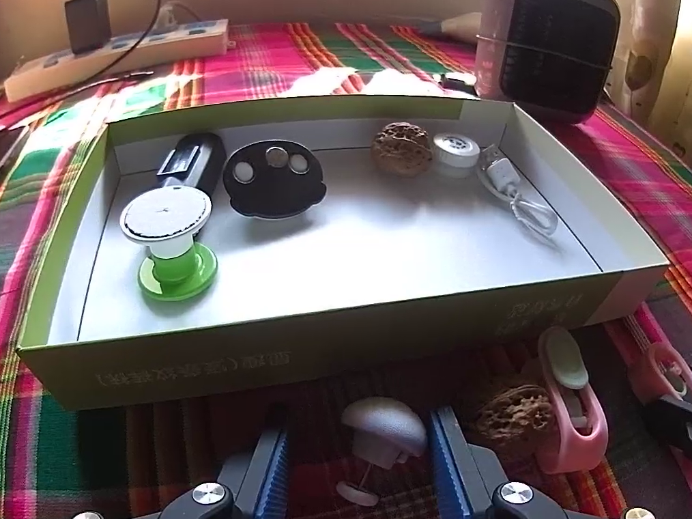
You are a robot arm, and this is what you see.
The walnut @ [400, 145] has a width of 3.1 centimeters.
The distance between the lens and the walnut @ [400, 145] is 20.0 centimeters.
